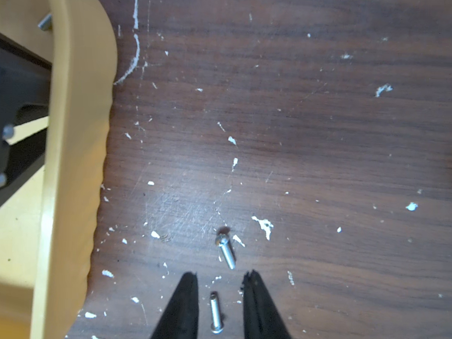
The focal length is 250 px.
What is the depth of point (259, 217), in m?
0.168
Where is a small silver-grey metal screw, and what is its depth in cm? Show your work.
Location: (222, 239)
Endpoints: (220, 233), (230, 269)
Size in the image = √((230 - 220)² + (269 - 233)²) = 37 px
True size ≈ 2.6 cm
Depth = focal length × true size / size in the image = 250 × 2.6 / 37 = 17.6 cm
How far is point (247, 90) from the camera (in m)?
0.153
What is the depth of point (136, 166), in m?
0.166
